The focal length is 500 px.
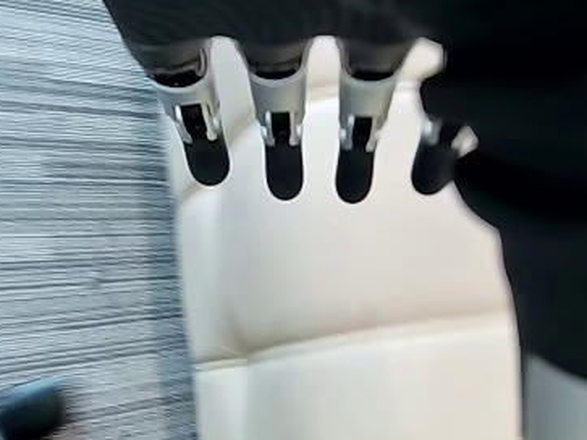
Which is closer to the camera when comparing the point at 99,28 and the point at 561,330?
the point at 561,330

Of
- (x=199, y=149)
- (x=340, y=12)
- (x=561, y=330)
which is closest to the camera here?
(x=561, y=330)

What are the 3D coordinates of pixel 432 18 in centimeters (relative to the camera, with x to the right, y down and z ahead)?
(1.7, -2.4, 6.3)

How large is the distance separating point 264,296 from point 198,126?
11.17 inches

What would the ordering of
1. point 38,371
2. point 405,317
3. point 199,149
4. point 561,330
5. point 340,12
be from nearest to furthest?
point 561,330
point 340,12
point 199,149
point 405,317
point 38,371

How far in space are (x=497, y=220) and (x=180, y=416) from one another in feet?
2.142

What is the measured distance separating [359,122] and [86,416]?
583 mm

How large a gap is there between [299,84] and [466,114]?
4.03 inches

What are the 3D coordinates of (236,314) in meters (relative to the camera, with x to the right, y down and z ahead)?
(-0.050, 0.086, 0.462)

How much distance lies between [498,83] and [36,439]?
0.665 metres

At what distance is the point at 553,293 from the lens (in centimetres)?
5.6

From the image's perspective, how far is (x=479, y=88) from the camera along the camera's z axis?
60mm

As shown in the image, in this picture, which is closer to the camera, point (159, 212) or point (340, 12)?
point (340, 12)

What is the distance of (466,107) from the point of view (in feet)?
0.207

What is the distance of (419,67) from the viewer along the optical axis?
1.125 ft

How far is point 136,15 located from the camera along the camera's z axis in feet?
0.287

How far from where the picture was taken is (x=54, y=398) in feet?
1.978

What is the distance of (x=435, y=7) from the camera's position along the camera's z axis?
0.202 feet

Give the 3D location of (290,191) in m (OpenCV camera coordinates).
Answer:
(-0.001, -0.011, 0.207)

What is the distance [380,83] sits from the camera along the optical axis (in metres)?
0.129

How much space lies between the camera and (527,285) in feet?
0.198

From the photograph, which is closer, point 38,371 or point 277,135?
point 277,135
